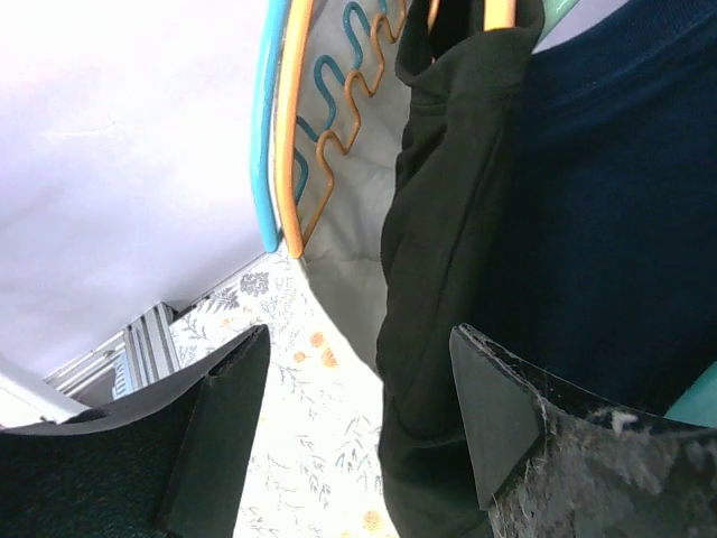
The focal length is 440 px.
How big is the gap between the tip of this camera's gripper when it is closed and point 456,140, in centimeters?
7.3

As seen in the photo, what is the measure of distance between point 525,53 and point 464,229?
0.201ft

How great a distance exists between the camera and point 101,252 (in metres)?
0.706

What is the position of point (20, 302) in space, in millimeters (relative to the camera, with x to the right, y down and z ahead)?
(-548, 45, 696)

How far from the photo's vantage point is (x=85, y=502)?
0.185 feet

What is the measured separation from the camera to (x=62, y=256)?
2.223 ft

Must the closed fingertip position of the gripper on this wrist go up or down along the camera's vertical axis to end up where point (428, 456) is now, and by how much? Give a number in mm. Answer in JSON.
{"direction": "down", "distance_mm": 70}

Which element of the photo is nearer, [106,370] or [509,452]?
[509,452]

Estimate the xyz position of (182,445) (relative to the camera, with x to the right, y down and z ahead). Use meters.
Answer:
(-0.033, 0.031, 0.078)

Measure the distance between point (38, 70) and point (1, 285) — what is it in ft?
1.126

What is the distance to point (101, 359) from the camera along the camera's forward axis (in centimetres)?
80.8

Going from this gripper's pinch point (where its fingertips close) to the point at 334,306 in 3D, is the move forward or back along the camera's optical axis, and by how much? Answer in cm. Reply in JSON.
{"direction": "forward", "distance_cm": 16.7}

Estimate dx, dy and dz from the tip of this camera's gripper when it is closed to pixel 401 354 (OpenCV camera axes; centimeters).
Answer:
(1.8, 1.6, 4.1)

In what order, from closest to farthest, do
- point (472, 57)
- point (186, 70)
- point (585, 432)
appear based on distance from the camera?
1. point (585, 432)
2. point (472, 57)
3. point (186, 70)

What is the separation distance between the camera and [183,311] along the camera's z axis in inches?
32.60

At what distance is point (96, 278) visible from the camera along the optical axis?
73.5 centimetres

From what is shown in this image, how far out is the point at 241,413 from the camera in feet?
0.376

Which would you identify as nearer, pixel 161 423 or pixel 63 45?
pixel 161 423

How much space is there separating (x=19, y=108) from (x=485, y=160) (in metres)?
0.616

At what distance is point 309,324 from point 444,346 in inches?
21.43

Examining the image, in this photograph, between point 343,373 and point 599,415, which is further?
point 343,373

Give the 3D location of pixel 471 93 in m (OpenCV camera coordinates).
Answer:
(0.036, -0.060, 0.145)

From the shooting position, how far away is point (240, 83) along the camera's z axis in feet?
2.068

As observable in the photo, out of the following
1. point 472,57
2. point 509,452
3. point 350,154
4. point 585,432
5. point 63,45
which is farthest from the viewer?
point 63,45

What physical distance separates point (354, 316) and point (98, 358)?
691mm

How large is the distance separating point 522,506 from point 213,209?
2.431 feet

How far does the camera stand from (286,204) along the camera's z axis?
247mm
